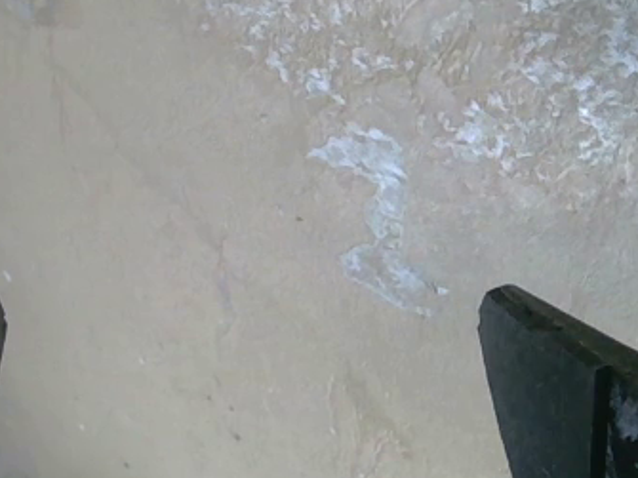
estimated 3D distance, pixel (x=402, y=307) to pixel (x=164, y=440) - 21 centimeters.
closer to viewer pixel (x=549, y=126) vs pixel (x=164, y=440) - Pixel (x=549, y=126).
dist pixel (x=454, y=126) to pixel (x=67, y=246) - 23 centimeters.
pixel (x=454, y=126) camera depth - 20 centimeters.
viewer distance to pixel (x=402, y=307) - 25 centimeters.
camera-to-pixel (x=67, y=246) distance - 37 centimeters.
